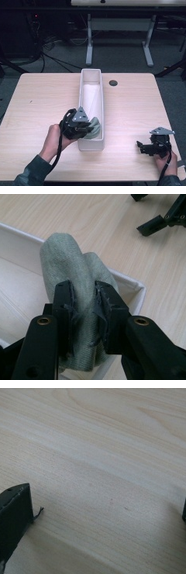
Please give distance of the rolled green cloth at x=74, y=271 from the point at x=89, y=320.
1.4 inches.

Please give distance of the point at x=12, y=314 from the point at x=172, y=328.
8.8 inches.

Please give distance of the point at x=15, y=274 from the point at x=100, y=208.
8.4 inches.

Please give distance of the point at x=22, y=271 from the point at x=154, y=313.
8.3 inches.

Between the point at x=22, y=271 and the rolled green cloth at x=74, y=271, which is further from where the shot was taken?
The point at x=22, y=271.

